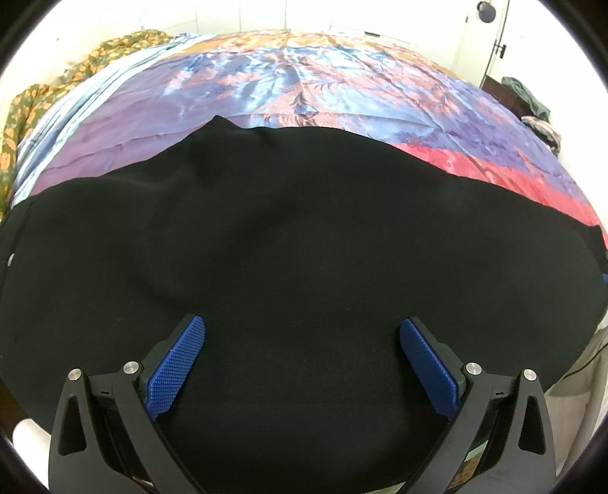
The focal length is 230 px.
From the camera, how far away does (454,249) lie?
123mm

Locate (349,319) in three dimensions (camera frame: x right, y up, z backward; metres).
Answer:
(0.022, -0.032, -0.104)

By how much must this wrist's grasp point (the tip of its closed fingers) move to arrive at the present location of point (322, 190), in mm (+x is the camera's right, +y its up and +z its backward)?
(13, 70, -5)

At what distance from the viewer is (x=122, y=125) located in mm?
230

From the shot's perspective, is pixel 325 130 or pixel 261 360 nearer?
pixel 261 360

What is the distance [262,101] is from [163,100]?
0.177 meters

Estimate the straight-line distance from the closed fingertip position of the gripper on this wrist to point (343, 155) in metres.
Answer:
0.105

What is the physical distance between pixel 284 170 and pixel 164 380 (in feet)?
0.422

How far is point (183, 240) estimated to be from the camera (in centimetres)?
11.9

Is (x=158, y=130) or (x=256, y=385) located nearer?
(x=256, y=385)

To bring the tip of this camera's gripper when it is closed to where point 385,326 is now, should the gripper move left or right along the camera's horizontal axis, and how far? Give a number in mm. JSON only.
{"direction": "right", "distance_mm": 41}

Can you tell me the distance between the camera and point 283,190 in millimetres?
133

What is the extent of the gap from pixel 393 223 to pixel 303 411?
11.0 centimetres

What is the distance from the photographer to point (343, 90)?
0.947 ft

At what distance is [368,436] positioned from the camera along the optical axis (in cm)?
7.2

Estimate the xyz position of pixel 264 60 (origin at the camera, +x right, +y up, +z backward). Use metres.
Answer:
(-0.078, 0.411, -0.379)

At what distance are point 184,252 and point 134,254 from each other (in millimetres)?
33

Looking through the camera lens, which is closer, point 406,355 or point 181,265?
point 406,355

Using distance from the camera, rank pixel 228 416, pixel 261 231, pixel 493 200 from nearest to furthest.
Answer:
pixel 228 416, pixel 261 231, pixel 493 200

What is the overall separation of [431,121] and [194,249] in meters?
0.337

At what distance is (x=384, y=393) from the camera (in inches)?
3.31

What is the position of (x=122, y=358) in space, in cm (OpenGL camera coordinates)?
(-8.9, -5.4, -8.3)

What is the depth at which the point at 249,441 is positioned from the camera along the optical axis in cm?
6.9

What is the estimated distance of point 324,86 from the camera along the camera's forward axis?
291 mm

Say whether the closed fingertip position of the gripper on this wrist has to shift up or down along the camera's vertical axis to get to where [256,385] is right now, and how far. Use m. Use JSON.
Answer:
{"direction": "down", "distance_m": 0.022}

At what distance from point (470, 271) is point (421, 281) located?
0.040 m

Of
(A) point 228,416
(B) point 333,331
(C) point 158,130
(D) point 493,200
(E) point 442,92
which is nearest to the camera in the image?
(A) point 228,416
